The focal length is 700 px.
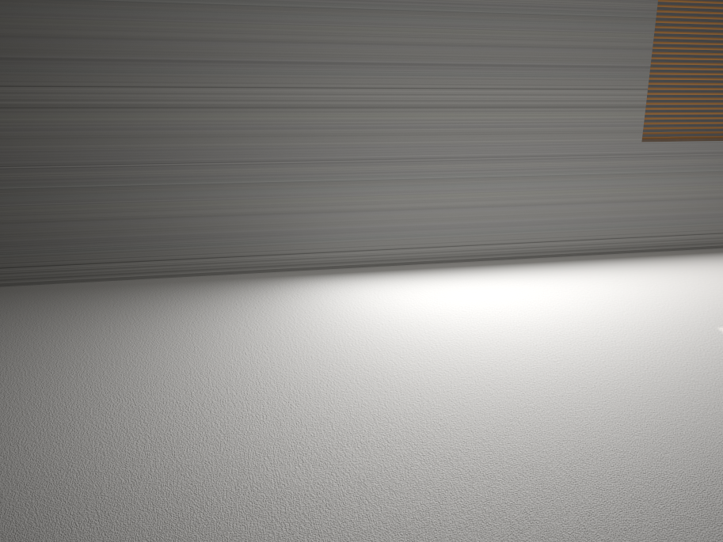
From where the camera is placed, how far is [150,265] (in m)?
3.54

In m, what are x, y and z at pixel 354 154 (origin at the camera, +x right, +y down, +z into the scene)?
(-0.04, -0.61, 3.61)

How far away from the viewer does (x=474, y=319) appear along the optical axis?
3152mm

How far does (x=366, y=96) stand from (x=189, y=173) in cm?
97

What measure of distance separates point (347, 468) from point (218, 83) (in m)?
2.05

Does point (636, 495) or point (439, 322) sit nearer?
point (636, 495)

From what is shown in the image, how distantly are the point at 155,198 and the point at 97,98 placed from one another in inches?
21.6

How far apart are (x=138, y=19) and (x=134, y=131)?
0.53 m

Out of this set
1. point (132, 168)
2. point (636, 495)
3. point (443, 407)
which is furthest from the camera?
point (132, 168)

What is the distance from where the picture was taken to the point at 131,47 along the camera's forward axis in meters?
3.19

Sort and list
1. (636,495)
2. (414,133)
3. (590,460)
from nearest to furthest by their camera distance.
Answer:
(636,495), (590,460), (414,133)

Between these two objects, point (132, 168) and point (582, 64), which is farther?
point (582, 64)

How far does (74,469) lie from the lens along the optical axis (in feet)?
6.63

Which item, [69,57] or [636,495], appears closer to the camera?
[636,495]

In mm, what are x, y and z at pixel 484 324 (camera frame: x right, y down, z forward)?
(537, 230, 3104)

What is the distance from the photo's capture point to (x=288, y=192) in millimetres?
3589

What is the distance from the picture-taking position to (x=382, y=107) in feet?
11.7

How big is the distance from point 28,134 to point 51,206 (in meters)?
0.36

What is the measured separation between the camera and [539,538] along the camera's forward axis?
1807mm

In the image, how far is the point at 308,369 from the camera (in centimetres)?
264

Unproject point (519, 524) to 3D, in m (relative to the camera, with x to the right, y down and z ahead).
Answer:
(0.40, 0.64, 1.85)

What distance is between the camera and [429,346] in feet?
9.39

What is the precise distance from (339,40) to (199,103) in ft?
2.49
